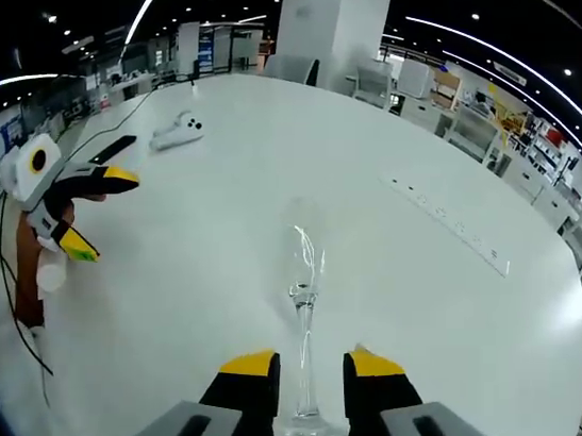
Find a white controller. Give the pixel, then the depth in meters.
(178, 131), 0.428 m
